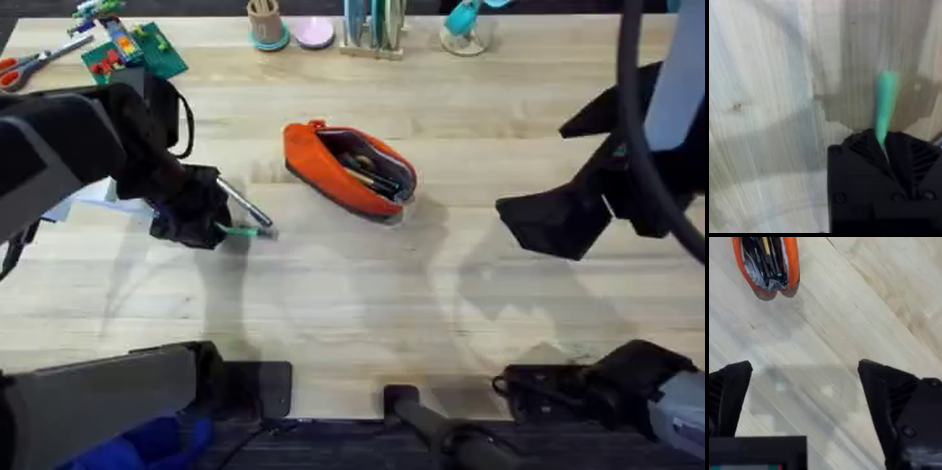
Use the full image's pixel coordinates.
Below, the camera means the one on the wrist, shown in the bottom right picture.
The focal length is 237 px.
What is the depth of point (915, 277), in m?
0.453
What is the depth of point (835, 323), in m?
0.435
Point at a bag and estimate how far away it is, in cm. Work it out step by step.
Position in the image: (790, 255)
Edges: (739, 268), (799, 268)
Apparent size = 799 - 739 = 60 px
Actual size ≈ 8.7 cm
Distance = focal length * actual size / apparent size = 237 * 8.7 / 60 = 34.4 cm
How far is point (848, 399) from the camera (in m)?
0.437
